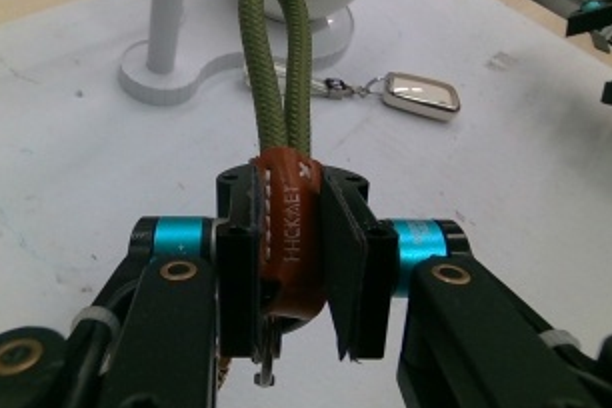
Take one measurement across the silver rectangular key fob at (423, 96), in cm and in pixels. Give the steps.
Physical span ≈ 6.8 cm
Opposite edges: (384, 87), (458, 105)
Apparent span = √((458 − 384)² + (105 − 87)²) = 76 px
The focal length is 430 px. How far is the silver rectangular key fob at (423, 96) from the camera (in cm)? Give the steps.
Distance from the camera = focal length × physical span / apparent span = 430 × 6.8 / 76 = 38.5 cm
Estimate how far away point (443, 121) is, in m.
0.38
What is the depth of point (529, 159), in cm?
37.4
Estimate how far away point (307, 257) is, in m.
0.09
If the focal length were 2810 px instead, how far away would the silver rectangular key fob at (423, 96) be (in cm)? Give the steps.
Distance from the camera = focal length × physical span / apparent span = 2810 × 6.8 / 76 = 251.4 cm
